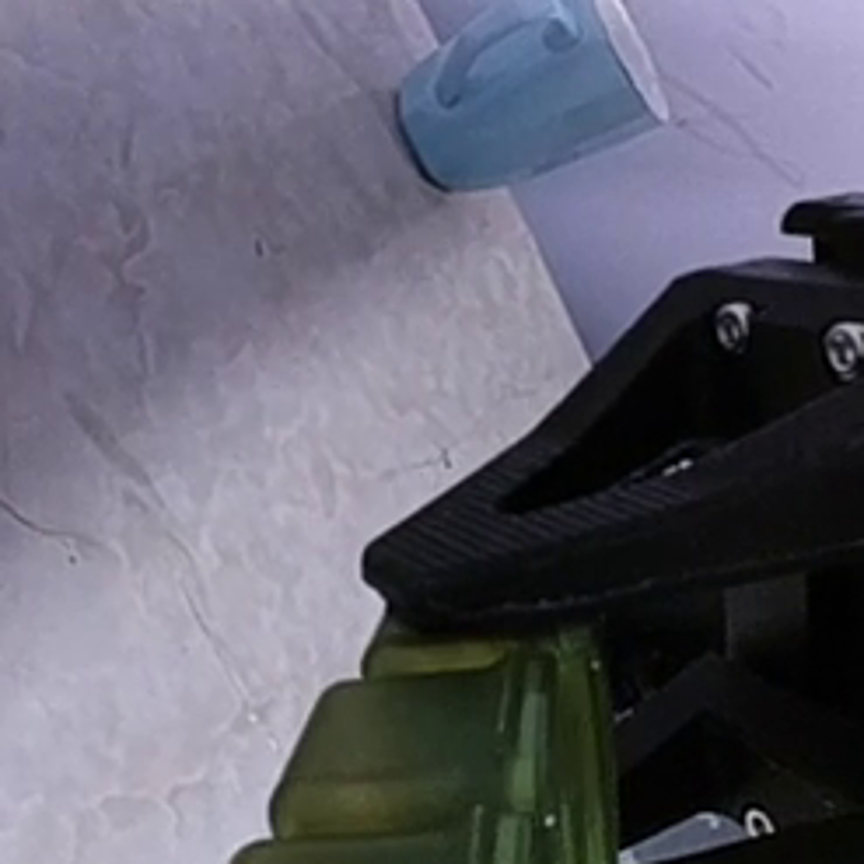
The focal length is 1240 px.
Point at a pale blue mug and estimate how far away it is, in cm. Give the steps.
Location: (547, 78)
Opposite edges: (489, 7), (557, 164)
Apparent size = sqrt((557 - 489)^2 + (164 - 7)^2) = 171 px
True size ≈ 7.8 cm
Distance = focal length * true size / apparent size = 1240 * 7.8 / 171 = 56.6 cm
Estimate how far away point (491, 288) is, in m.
0.602
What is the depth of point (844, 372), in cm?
13.5
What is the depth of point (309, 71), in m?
0.504
